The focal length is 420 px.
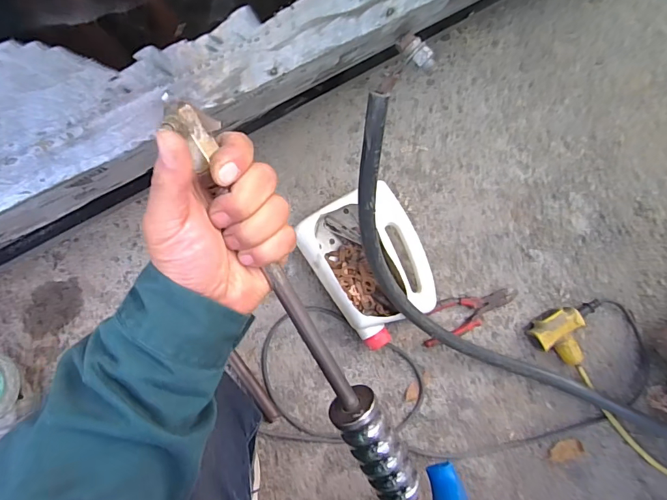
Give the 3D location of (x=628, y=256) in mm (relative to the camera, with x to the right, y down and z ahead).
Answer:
(529, 12, 788)

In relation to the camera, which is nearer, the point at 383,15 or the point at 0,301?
the point at 383,15

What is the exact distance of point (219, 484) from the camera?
0.37 metres

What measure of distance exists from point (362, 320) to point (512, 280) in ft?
0.98

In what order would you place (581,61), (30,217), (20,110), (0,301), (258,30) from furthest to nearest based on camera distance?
(581,61)
(0,301)
(30,217)
(258,30)
(20,110)

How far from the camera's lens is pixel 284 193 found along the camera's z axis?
75.4 centimetres

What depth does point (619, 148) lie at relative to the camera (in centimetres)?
82.0

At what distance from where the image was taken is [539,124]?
2.664ft

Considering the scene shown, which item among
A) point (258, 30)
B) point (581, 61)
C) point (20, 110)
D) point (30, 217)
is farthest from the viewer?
point (581, 61)

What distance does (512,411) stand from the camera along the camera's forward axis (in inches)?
28.55

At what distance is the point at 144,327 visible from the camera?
0.862 feet

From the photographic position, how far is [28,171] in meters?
0.27

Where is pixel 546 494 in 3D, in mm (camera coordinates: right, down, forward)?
(343, 395, 712)

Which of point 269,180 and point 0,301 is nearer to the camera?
point 269,180

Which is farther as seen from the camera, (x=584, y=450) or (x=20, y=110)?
(x=584, y=450)

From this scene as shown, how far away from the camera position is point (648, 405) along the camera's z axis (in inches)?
29.56

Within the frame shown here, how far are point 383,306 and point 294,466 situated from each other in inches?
11.49

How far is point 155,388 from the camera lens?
268mm

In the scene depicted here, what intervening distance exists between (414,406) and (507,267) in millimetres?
290

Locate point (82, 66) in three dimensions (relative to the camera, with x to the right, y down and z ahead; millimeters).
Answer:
(-140, -103, 229)

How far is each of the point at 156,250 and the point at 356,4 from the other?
228 mm

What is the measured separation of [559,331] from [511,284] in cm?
10.4

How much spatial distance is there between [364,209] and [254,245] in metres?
0.25
